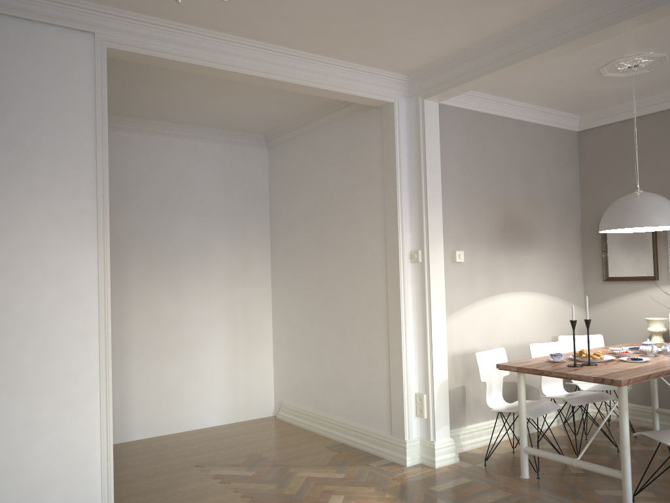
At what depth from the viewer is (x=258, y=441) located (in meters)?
4.88

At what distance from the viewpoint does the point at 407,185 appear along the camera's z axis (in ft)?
14.0

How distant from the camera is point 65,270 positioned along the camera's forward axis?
9.64 feet

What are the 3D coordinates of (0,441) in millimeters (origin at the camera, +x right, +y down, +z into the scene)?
(-1584, 853, 2746)

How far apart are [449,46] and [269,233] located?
2.79 metres

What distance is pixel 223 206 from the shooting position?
5.57 meters

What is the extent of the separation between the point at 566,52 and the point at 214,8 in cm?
200

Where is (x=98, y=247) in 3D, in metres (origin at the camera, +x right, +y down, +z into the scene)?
(-1.23, -0.07, 3.02)

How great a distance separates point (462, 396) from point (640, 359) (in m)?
1.30

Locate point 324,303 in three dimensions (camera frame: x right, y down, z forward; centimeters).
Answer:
(-9, 37, 503)

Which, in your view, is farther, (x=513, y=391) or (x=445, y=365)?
(x=513, y=391)

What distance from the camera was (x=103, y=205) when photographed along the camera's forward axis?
120 inches

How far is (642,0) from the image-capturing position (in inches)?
113

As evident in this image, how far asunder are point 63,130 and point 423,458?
123 inches

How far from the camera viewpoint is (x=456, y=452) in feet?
14.3

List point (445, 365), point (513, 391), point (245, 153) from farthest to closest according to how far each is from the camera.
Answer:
point (245, 153) → point (513, 391) → point (445, 365)

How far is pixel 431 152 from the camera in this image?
4.20 meters

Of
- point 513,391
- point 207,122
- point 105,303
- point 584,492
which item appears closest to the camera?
point 105,303

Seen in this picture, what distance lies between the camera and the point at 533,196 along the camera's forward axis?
5094 mm

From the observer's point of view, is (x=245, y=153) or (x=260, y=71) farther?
(x=245, y=153)

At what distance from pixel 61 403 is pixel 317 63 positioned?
252 cm

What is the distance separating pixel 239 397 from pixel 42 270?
3031 millimetres

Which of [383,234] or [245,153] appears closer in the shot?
[383,234]
